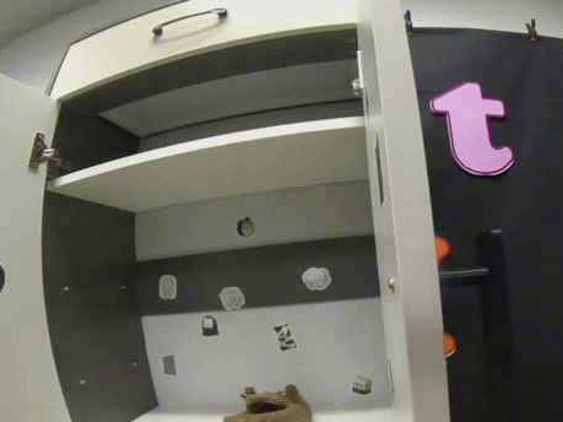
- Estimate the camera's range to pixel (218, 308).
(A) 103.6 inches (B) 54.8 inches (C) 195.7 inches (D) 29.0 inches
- D
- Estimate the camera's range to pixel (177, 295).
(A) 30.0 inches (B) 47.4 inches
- A
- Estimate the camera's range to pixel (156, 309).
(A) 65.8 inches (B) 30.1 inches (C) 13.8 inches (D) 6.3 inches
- B
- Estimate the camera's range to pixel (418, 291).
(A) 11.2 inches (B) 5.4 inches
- B
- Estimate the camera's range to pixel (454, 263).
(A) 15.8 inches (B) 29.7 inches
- B
